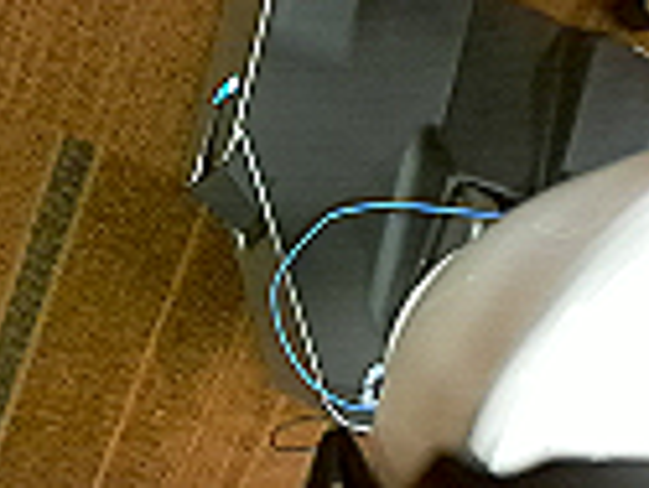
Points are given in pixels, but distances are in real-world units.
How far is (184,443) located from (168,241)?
1.280ft

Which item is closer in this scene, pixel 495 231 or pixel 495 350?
pixel 495 350

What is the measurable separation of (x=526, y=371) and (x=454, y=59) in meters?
0.492

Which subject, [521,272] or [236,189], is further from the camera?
[236,189]

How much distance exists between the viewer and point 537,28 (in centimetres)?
59.3

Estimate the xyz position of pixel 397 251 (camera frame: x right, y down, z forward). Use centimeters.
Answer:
(7.7, 0.8, 51.5)

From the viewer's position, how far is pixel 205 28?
696 mm

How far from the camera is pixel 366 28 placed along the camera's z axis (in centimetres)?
48.3

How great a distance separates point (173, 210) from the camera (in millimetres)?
745

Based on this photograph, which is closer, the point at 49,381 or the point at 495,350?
the point at 495,350

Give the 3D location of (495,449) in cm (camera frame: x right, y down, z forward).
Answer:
(3.9, 4.7, 11.0)

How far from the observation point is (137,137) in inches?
27.48

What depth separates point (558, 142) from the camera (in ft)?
2.044

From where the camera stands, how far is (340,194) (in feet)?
1.624

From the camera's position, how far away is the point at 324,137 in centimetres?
48.2

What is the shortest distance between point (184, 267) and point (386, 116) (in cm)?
44.0

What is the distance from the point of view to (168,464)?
857 millimetres

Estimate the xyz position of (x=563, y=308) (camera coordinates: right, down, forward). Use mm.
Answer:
(56, 15, 116)

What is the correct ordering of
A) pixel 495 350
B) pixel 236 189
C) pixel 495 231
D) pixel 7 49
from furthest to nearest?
1. pixel 7 49
2. pixel 236 189
3. pixel 495 231
4. pixel 495 350

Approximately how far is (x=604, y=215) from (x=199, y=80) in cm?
68.3

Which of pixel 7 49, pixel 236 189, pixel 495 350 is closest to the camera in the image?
pixel 495 350

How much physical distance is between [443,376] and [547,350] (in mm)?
25
